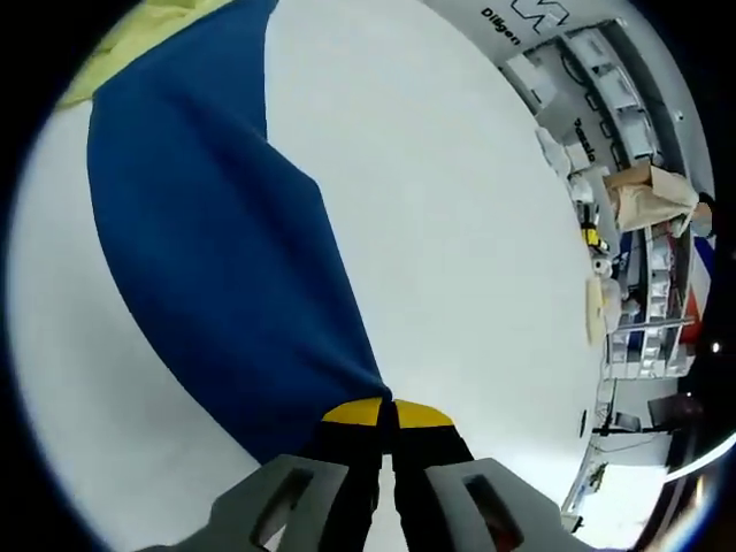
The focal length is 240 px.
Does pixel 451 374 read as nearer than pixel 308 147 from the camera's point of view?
No

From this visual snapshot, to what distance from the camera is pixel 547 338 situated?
25.9cm

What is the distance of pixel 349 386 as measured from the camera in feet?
0.357

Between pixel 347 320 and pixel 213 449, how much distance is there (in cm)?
9.3

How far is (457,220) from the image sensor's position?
173mm

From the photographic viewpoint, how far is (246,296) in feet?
0.302

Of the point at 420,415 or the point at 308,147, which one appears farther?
the point at 308,147

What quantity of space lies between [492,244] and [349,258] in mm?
141

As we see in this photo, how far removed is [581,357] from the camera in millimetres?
401

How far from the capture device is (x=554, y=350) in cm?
27.7

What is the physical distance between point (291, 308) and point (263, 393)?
0.041m

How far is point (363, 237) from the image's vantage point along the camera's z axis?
0.127 metres

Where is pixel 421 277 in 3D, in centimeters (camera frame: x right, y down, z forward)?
(2.4, -0.6, 14.5)

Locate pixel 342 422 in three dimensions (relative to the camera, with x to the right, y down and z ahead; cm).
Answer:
(-1.5, 5.1, 8.1)

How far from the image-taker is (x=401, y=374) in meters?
0.129

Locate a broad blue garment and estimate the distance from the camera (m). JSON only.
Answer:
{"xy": [220, 253], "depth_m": 0.087}

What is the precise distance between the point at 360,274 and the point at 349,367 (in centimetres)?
4.7

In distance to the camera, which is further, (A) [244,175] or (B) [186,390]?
(A) [244,175]
